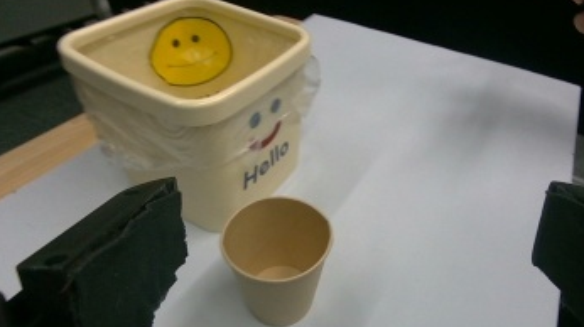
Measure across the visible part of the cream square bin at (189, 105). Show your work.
Actual size ≈ 19.8 cm
Edge pixels: (106, 149), (311, 54)
Size in pixels = √((311 − 106)² + (149 − 54)²) = 226 px
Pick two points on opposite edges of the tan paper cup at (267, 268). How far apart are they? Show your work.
Actual size ≈ 8.7 cm
Edge pixels: (252, 312), (291, 198)
Size in pixels = √((291 − 252)² + (312 − 198)²) = 120 px
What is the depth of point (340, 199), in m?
0.386
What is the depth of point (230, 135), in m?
0.275
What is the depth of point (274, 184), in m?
0.380
